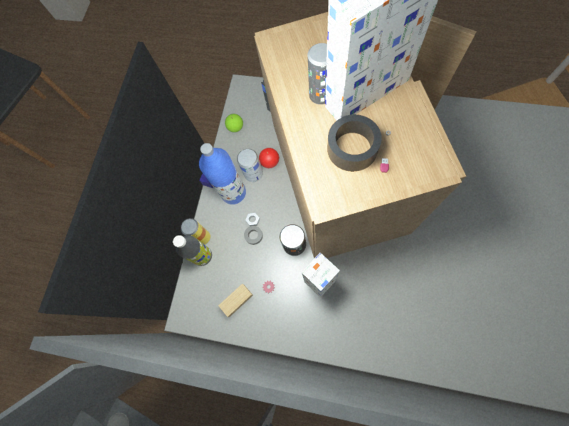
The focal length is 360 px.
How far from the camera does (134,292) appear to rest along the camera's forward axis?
1.50 m

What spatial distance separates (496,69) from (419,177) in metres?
1.93

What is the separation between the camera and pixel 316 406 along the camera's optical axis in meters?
0.54

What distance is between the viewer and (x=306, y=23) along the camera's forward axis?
0.88 metres

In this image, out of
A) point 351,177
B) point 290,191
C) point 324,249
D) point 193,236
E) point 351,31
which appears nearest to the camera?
point 351,31

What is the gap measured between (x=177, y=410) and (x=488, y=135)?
1.80 metres

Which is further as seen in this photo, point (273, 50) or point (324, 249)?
point (324, 249)

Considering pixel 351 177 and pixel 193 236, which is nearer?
pixel 351 177

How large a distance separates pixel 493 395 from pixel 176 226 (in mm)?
1450

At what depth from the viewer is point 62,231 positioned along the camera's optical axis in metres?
2.10

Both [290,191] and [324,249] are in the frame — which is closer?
[324,249]

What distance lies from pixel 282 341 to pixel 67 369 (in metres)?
0.61

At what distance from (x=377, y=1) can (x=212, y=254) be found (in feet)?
2.79

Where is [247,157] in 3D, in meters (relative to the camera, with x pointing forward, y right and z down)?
(1.116, -0.115, -0.172)

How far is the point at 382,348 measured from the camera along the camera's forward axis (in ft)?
3.38

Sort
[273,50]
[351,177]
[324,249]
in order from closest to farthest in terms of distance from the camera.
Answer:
[351,177]
[273,50]
[324,249]

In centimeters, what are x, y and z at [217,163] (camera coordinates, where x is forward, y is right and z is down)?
(95.8, -17.8, -13.1)

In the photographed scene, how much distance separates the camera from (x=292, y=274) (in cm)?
111.5

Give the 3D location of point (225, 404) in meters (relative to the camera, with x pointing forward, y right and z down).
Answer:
(1.748, -0.287, 0.928)

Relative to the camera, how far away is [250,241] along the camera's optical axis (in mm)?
1140

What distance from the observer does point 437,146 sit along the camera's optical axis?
2.476ft

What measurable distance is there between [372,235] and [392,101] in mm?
359

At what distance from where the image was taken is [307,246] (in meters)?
1.14
